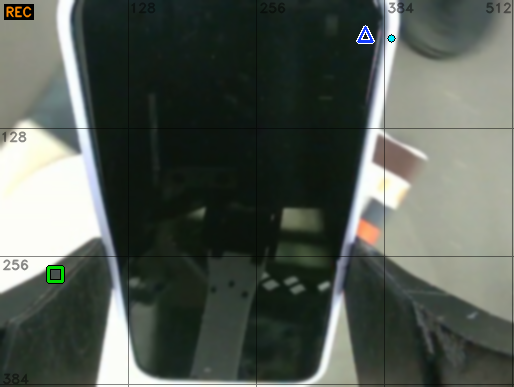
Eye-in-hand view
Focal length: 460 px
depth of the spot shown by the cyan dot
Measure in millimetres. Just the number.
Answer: 103
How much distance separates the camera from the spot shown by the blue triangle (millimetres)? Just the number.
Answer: 102
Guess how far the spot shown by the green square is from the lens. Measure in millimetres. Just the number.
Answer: 107
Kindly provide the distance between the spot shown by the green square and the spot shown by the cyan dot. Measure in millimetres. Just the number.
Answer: 95
